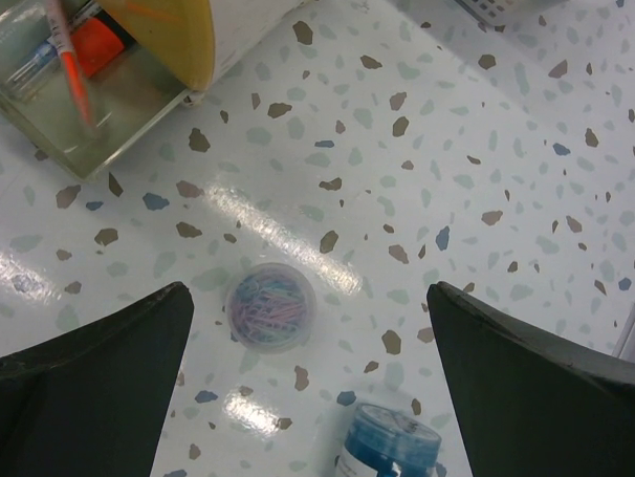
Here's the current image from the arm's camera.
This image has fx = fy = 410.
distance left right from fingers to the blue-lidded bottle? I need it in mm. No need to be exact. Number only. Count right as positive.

54

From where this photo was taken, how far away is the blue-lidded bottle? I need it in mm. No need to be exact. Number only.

272

